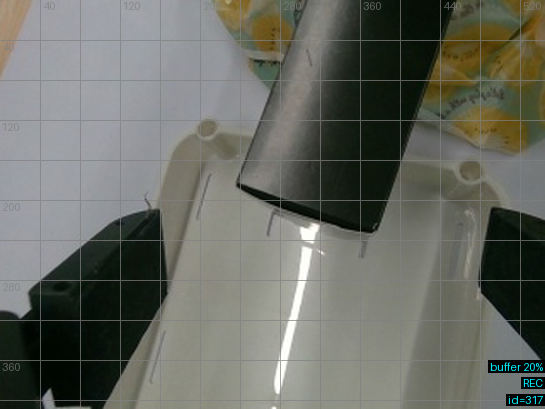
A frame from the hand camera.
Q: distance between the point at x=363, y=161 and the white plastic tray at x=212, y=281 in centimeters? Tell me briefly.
17.4 cm or so.
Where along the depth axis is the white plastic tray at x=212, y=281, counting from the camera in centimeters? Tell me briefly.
Around 25.9 cm.
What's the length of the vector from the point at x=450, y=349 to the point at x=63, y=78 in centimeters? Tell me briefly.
About 37.3 cm apart.
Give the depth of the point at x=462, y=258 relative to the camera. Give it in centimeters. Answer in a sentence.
It's about 22.1 cm away.
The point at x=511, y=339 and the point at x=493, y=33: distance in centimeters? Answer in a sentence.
My estimate is 17.8 cm.
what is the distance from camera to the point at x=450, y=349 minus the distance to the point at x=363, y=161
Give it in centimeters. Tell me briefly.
Roughly 9.8 cm.
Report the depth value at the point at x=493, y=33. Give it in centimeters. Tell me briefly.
Maybe 21.0 cm.
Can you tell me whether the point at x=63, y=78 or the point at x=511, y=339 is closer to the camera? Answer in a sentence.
The point at x=511, y=339 is in front.
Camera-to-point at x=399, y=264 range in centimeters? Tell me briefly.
23.0 cm or so.
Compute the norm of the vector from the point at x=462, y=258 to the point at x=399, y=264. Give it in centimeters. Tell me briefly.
About 3.7 cm.
